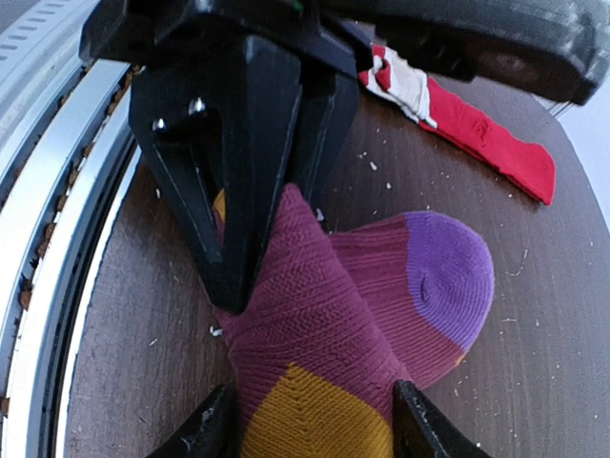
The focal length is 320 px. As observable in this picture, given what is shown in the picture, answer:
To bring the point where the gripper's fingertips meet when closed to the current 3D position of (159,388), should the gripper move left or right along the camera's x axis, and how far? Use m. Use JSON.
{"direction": "left", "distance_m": 0.056}

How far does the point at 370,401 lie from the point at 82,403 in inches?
3.86

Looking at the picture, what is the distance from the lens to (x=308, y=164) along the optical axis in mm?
100

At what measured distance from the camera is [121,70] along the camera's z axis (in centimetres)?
15.0

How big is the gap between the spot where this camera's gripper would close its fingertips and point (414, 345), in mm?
60

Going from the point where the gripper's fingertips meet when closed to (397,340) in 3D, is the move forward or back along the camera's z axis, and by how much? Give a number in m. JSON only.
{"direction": "forward", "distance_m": 0.040}

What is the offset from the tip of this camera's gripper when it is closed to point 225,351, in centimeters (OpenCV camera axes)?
(-3.4, -0.7, 2.3)

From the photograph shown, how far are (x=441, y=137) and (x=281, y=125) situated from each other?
8.34 inches

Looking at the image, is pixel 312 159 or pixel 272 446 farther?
pixel 312 159

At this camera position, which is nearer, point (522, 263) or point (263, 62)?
point (263, 62)

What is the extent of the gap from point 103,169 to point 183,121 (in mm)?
66

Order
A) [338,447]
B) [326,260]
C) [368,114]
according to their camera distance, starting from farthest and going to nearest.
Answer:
[368,114] > [326,260] > [338,447]

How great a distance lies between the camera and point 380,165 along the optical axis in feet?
0.652

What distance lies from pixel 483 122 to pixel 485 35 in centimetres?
27.7

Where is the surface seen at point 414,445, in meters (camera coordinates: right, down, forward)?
(0.028, 0.059, 0.071)

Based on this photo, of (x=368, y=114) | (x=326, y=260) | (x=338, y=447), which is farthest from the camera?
(x=368, y=114)

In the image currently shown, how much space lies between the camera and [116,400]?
0.089 m

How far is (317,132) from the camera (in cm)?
9.8

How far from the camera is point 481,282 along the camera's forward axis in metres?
0.136

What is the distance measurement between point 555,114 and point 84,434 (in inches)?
37.12

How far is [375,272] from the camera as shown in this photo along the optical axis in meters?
0.143

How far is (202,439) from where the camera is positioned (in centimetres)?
6.4

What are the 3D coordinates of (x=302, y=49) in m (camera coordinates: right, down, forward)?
(-0.002, -0.049, 0.080)

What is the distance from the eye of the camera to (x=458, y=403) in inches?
5.71

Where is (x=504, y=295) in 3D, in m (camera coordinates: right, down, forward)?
(0.139, 0.049, 0.198)

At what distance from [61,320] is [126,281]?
0.031m
